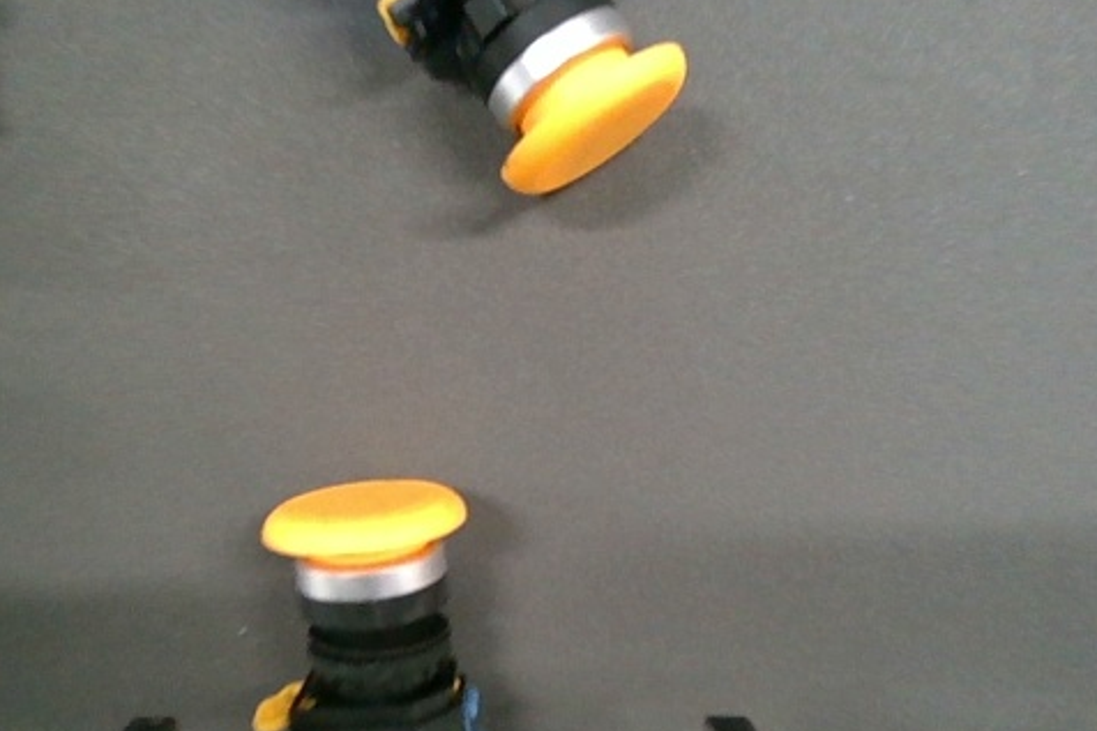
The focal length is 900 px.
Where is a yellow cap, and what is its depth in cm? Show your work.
Location: (598, 107)
Edges: (504, 175), (677, 45)
Apparent span = √((677 − 504)² + (175 − 45)²) = 216 px
Real span ≈ 3.7 cm
Distance = focal length × real span / apparent span = 900 × 3.7 / 216 = 15.4 cm
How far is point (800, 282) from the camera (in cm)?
18.3
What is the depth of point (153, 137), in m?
0.185
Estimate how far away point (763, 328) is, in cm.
18.4
